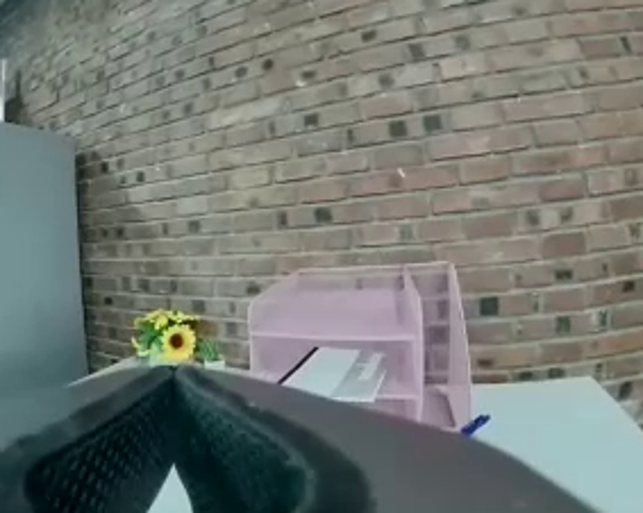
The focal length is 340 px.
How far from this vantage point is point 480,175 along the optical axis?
77.2 centimetres

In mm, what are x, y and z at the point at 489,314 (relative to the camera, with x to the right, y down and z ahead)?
(373, 130, 803)

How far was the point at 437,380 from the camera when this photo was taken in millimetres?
826

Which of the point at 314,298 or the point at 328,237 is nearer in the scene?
the point at 314,298

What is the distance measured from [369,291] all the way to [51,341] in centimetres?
88.6

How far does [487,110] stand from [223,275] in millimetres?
745

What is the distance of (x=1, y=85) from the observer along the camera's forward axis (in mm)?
913

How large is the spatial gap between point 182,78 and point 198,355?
2.597 ft

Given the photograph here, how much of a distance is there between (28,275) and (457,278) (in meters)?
1.089

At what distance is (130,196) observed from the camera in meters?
0.933

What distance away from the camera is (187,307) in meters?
0.938

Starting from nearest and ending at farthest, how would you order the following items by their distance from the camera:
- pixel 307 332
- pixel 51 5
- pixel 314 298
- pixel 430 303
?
pixel 307 332
pixel 314 298
pixel 430 303
pixel 51 5

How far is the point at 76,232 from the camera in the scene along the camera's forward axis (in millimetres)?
895

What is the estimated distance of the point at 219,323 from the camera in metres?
0.924

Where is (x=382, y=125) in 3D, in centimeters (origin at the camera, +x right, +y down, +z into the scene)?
(15.2, -29.0, 79.2)

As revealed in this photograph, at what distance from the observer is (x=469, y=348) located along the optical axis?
2.689 ft

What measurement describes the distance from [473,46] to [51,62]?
1.464 meters

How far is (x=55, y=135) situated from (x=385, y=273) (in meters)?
1.028

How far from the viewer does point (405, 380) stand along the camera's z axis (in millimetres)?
490

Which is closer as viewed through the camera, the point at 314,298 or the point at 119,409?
the point at 119,409

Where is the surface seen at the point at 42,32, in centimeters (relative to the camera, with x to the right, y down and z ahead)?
(-111.9, -97.1, 93.0)

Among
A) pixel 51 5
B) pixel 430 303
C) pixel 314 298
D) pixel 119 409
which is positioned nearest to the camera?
pixel 119 409

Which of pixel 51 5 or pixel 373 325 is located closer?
pixel 373 325
